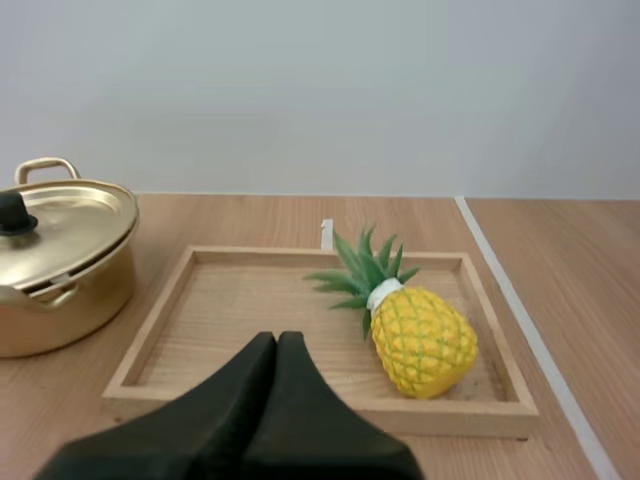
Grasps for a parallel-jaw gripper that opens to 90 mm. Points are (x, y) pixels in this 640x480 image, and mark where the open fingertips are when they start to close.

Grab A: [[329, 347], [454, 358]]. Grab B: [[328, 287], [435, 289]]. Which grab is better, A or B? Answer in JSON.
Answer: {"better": "B", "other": "finger_hits_object"}

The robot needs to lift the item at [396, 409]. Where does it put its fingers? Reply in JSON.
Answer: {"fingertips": [[357, 343], [480, 351]]}

